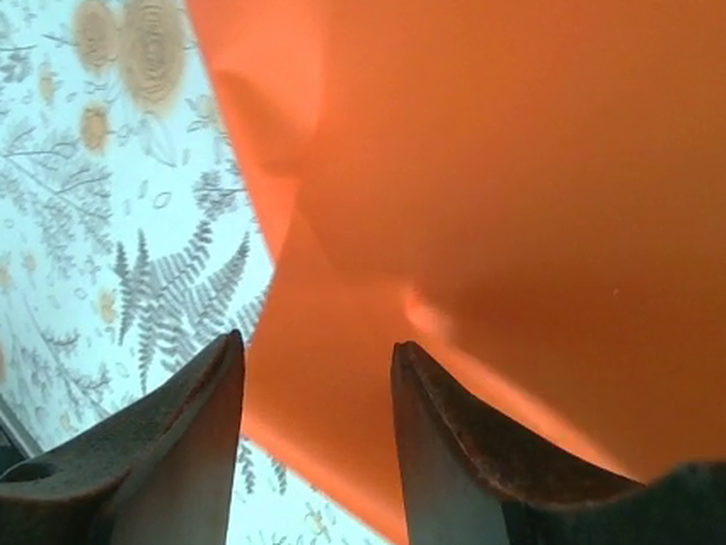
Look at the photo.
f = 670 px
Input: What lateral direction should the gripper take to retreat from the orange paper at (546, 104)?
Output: left
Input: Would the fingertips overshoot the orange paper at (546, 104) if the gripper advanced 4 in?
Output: yes
